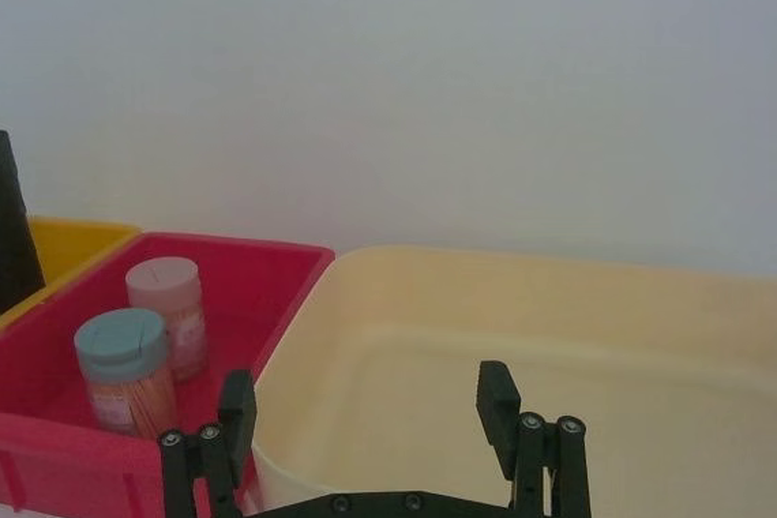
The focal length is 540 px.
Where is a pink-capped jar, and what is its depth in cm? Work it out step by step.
Position in the image: (164, 284)
Edges: (159, 257), (179, 381)
Span in the image = √((179 - 159)² + (381 - 257)²) = 126 px
Physical span ≈ 9.2 cm
Depth = focal length × physical span / span in the image = 540 × 9.2 / 126 = 39.4 cm
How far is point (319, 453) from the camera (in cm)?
34.0
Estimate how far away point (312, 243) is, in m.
0.57
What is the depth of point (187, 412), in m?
0.37
